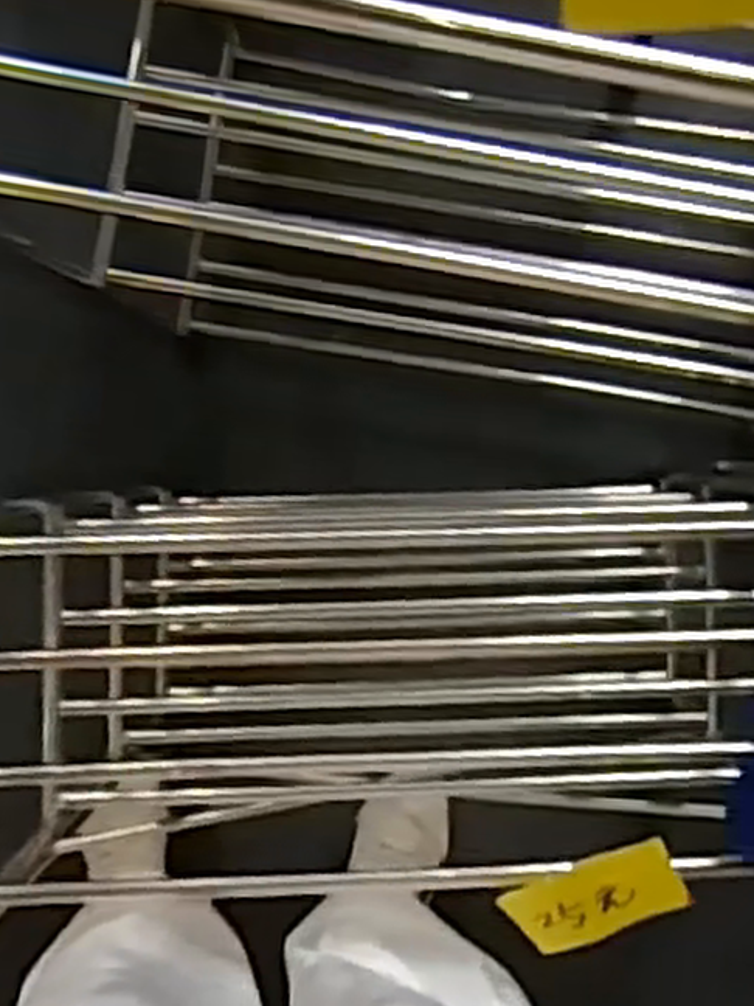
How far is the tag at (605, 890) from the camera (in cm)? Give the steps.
Edge pixels: (520, 931), (674, 867)
True size ≈ 9.0 cm
Apparent size = √((674 - 520)² + (931 - 867)²) = 167 px
Focal length ≈ 1180 px
Depth = focal length × true size / apparent size = 1180 × 9.0 / 167 = 63.6 cm
